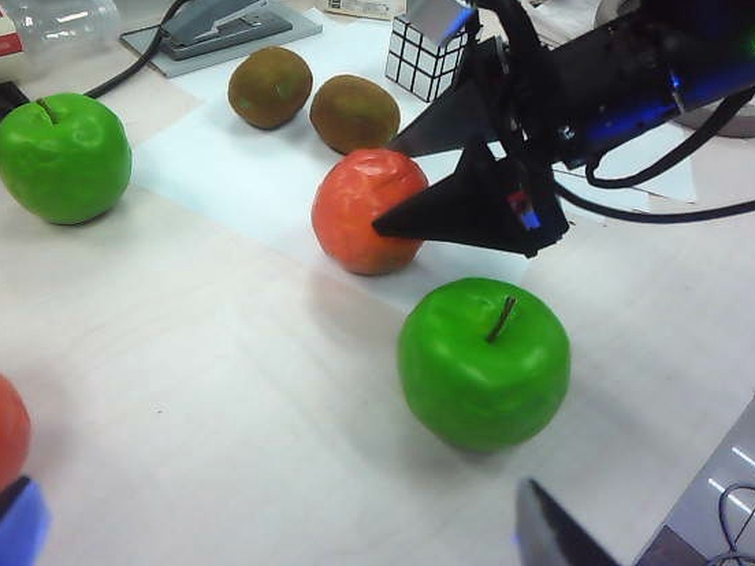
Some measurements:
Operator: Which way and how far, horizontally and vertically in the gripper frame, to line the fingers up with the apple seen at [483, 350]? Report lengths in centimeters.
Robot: Right 7.4 cm, down 9.9 cm.
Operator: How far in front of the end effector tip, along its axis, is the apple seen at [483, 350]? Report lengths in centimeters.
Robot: 15.5 cm.
